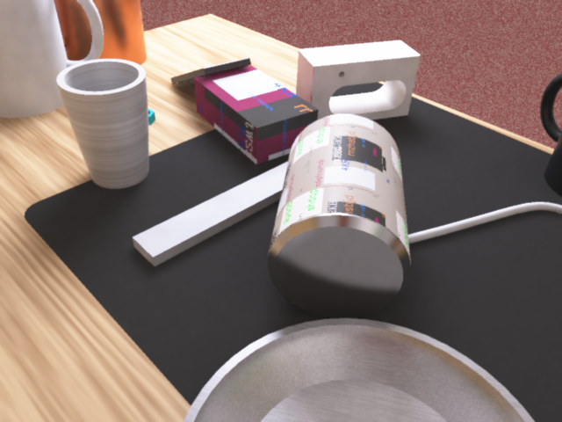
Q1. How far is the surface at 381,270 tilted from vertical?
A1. 0°

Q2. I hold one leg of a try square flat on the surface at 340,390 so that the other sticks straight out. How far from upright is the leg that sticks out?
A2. 0°

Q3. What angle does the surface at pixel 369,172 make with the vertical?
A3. 71°

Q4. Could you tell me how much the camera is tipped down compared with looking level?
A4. 39°

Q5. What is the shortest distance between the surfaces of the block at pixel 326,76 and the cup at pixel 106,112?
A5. 5.5 in

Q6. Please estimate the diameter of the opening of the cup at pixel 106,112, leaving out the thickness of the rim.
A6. 1.9 in

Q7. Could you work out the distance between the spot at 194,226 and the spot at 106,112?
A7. 3.6 in

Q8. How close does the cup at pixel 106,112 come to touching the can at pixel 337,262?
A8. 4.1 in

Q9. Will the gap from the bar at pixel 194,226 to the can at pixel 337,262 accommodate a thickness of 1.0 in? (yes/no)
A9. No

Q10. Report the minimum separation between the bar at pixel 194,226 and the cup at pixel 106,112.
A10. 2.3 in

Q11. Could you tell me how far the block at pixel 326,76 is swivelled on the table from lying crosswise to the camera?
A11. 18°

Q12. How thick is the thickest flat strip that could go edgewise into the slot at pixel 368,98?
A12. 1.1 in

